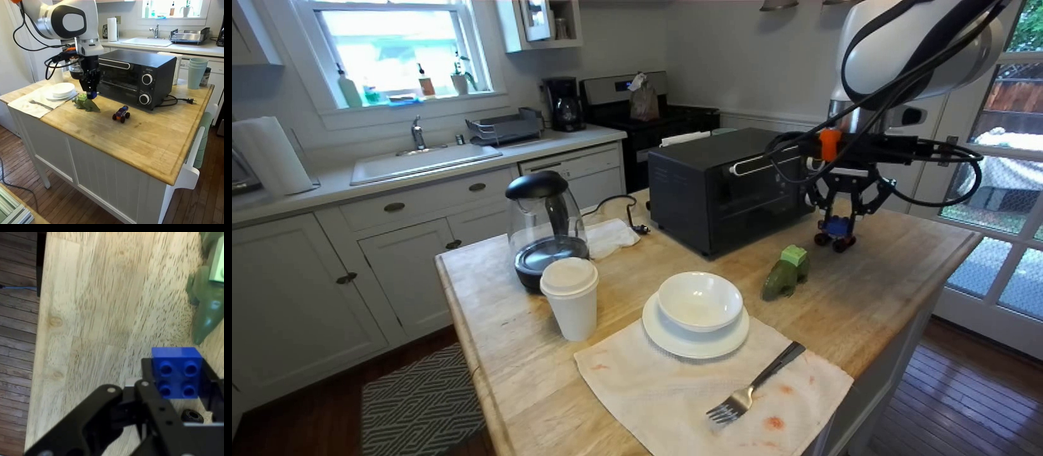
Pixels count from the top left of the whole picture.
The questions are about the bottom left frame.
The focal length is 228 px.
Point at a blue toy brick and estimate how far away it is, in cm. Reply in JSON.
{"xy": [176, 378], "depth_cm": 15.6}
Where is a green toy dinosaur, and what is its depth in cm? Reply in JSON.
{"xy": [213, 310], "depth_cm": 20.8}
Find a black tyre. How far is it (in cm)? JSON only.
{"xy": [192, 415], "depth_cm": 29.2}
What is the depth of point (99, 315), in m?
0.257
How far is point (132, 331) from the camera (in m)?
0.263
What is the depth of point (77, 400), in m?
0.298
